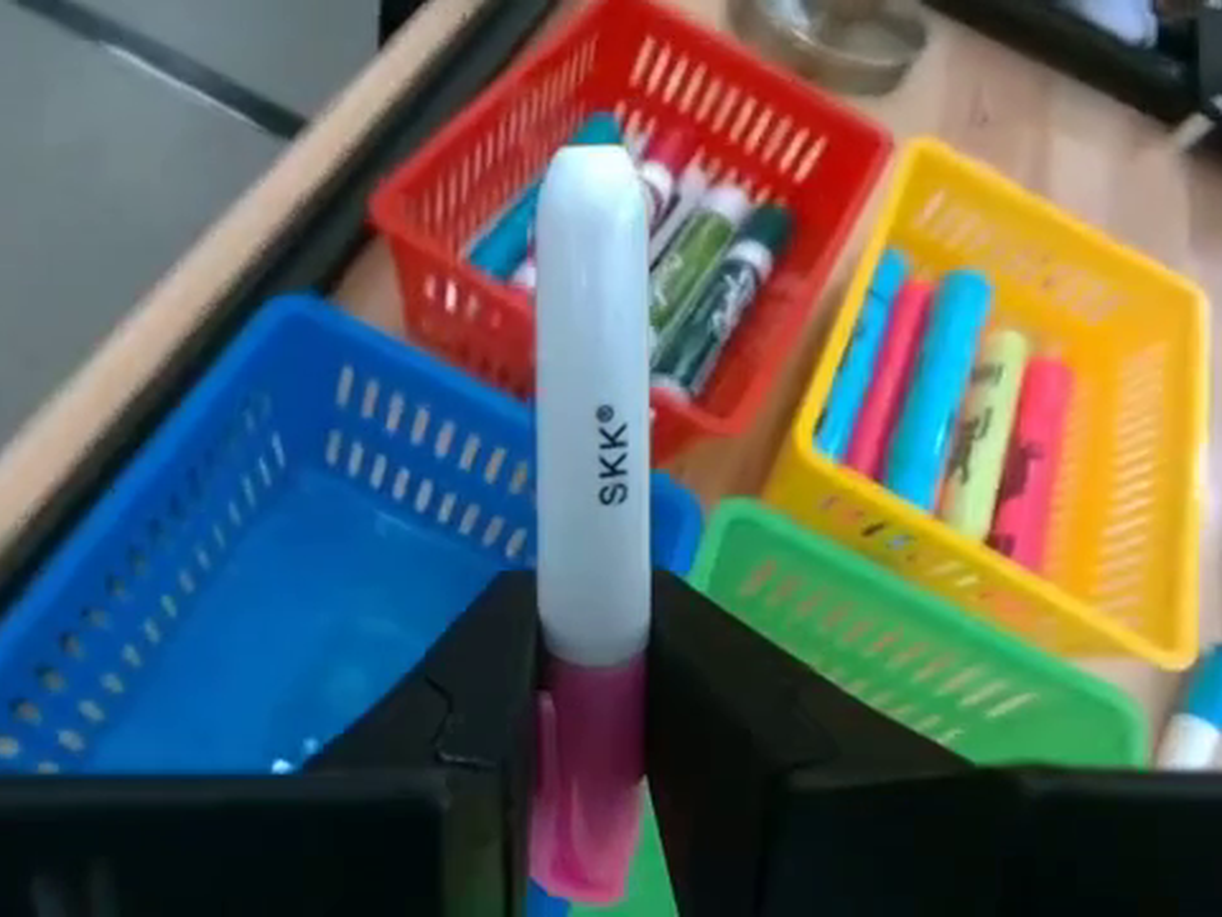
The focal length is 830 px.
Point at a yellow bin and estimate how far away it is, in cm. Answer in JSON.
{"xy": [1108, 309], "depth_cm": 28.5}
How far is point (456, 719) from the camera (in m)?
0.066
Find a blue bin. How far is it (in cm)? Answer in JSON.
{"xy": [306, 526], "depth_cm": 22.5}
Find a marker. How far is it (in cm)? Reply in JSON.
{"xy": [594, 582], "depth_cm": 8.3}
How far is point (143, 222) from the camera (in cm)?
127.3
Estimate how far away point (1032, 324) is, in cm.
29.9
